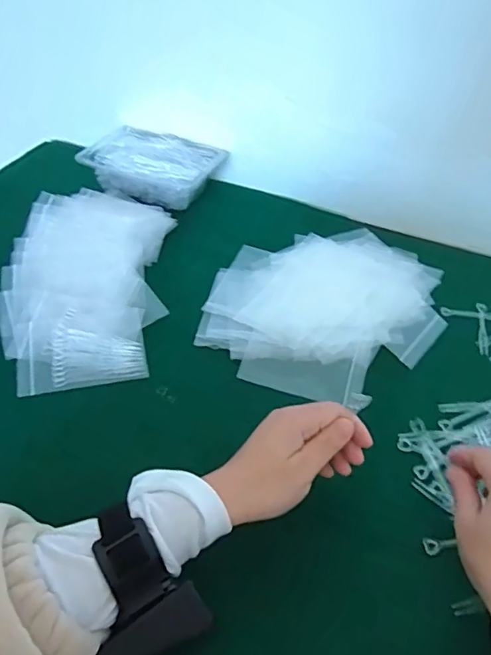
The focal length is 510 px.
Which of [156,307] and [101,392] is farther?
[156,307]

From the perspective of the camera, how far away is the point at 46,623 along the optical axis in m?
0.286

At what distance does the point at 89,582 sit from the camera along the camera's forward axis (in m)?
0.311

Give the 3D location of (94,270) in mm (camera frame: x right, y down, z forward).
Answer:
(-169, -64, 575)

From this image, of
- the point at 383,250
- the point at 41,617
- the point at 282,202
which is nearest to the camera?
the point at 41,617

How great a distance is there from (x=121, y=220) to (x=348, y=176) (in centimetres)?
48.6

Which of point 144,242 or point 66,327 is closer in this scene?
point 66,327

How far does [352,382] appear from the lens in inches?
19.68

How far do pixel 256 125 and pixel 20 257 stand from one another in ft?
1.750

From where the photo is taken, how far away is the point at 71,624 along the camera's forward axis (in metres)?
0.294

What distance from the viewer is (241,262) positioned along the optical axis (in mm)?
619

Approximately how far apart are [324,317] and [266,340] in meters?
0.069

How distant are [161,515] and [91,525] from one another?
0.047m

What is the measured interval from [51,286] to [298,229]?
0.331 metres

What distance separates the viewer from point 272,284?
586mm

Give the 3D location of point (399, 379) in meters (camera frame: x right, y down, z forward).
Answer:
(0.156, 0.053, 0.521)

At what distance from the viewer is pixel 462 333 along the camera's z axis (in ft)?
1.880

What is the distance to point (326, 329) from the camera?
53.7 centimetres

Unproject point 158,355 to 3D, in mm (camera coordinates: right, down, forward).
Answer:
(-87, 28, 519)

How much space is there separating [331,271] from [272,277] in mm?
68

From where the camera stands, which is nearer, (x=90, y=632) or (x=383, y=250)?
(x=90, y=632)

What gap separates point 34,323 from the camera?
51.7 centimetres

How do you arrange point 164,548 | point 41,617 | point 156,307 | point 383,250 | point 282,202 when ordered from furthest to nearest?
point 282,202 > point 383,250 > point 156,307 > point 164,548 > point 41,617
